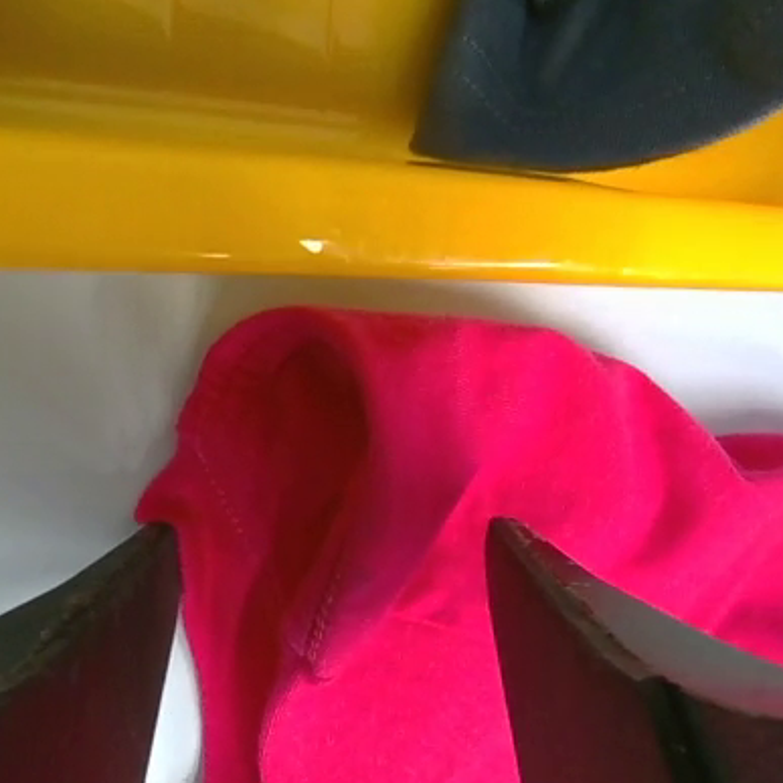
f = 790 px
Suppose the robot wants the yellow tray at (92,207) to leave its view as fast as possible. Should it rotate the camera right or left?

Right.

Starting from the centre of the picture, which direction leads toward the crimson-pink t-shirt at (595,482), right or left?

Right.

